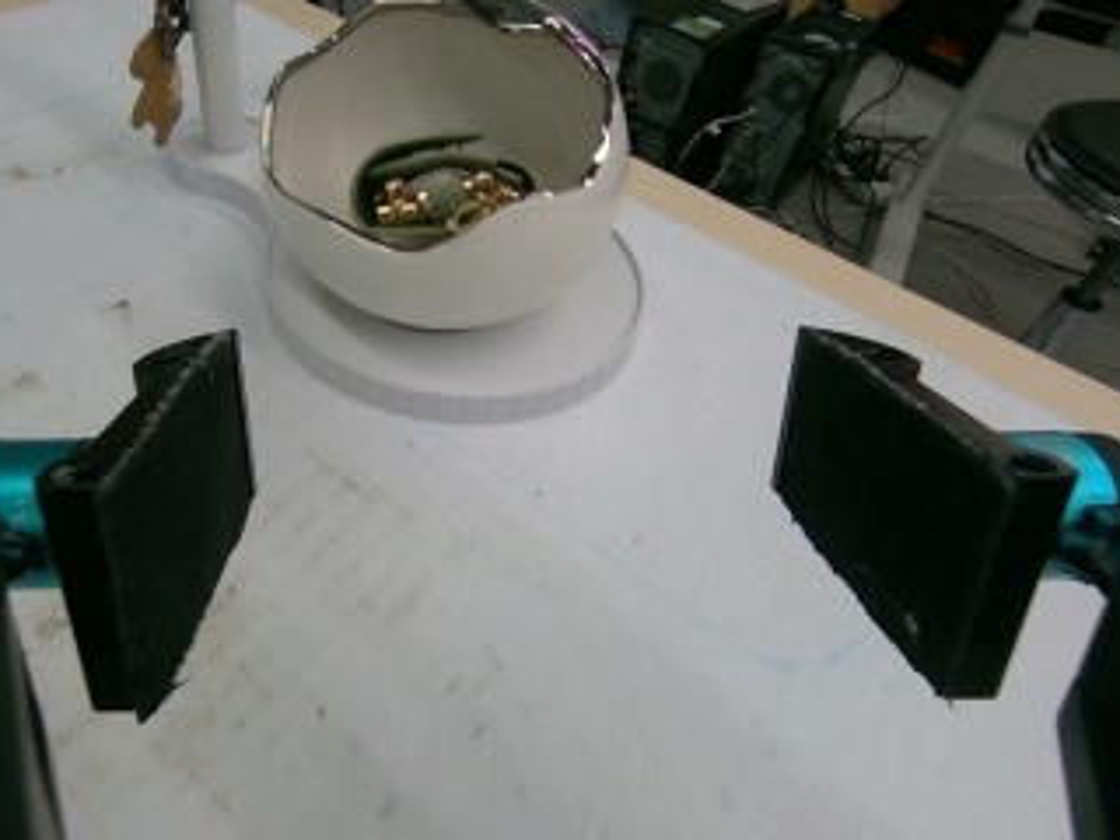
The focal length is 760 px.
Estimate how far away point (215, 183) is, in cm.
36.4
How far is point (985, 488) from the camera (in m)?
0.075
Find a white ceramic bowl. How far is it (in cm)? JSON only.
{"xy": [435, 64], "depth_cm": 30.5}
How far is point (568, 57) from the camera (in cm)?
26.6
